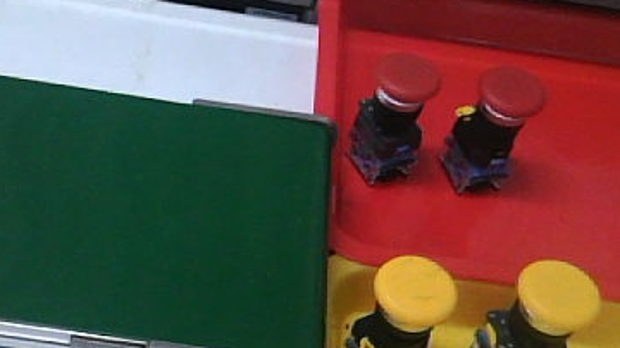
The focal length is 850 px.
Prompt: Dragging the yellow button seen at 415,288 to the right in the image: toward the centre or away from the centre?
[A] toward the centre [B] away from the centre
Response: [B]

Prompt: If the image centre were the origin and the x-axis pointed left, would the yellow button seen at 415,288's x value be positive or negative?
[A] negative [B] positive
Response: [A]

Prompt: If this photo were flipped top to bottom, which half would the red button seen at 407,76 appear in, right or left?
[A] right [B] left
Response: [A]

